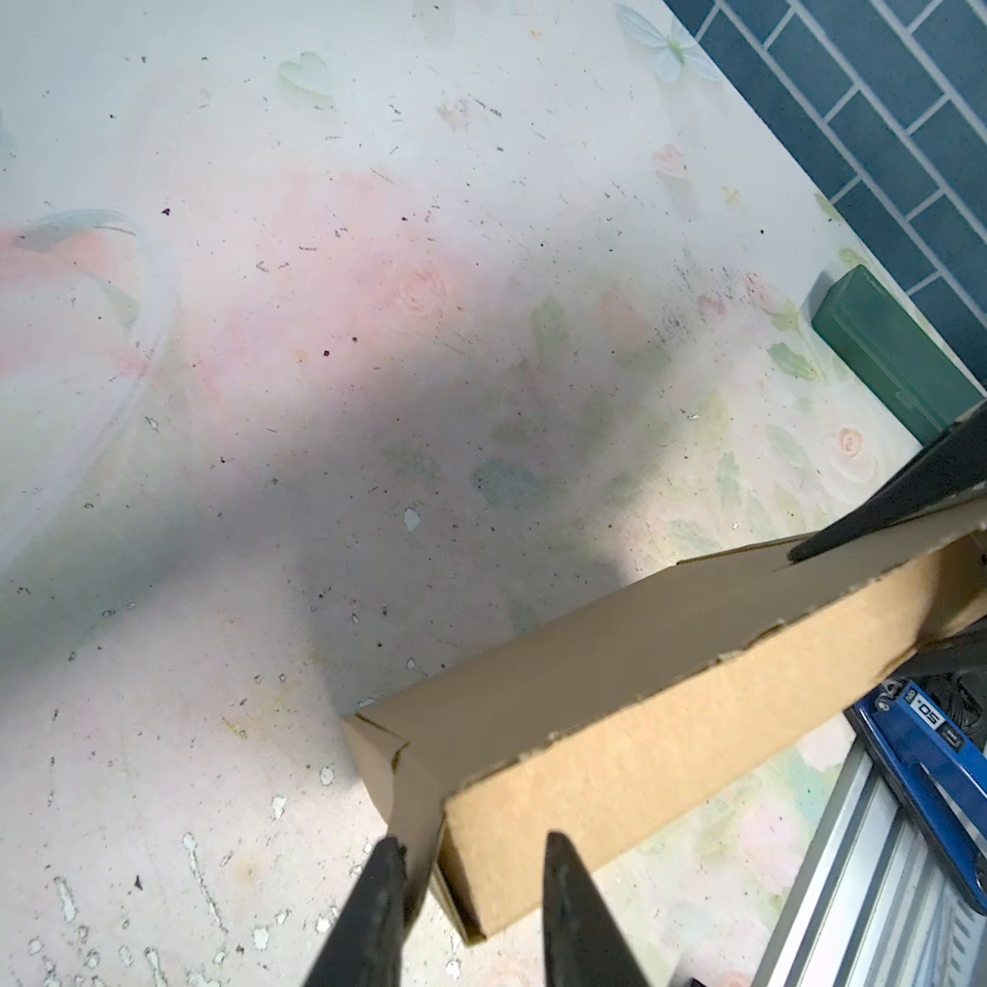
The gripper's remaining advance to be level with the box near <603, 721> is 3.7 centimetres.
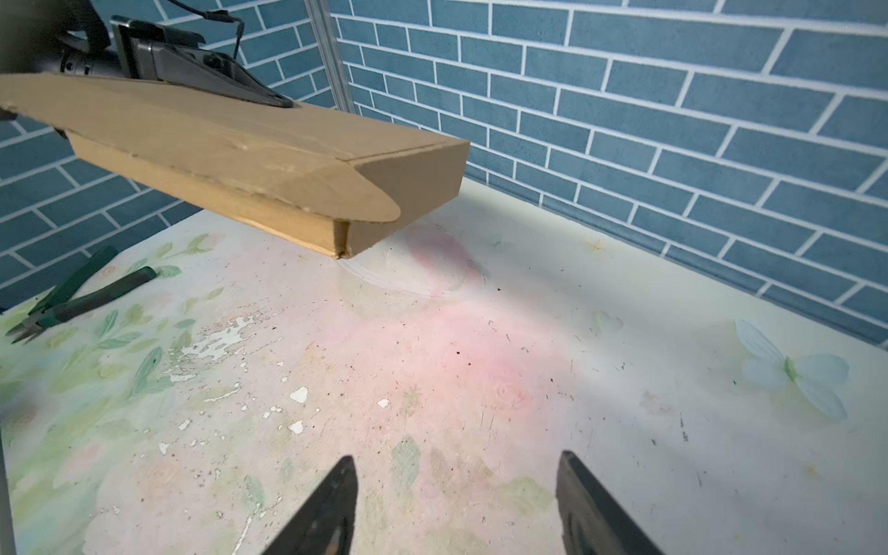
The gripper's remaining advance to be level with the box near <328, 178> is 5.6 centimetres.
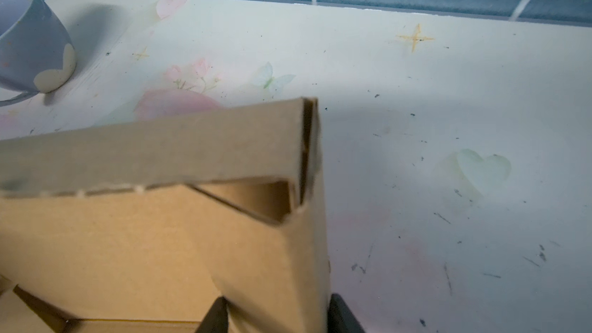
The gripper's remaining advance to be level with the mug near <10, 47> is 23.5 centimetres.
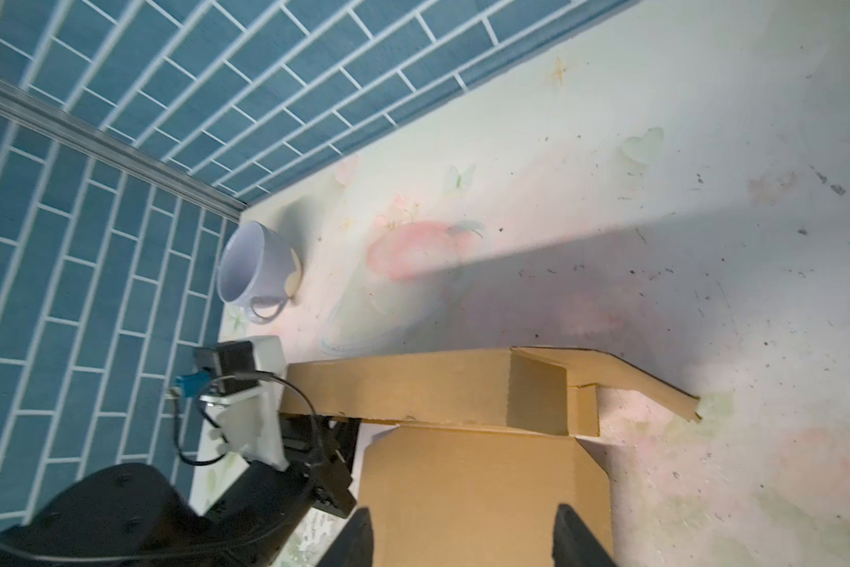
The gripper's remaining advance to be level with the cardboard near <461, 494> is 16.7 centimetres.
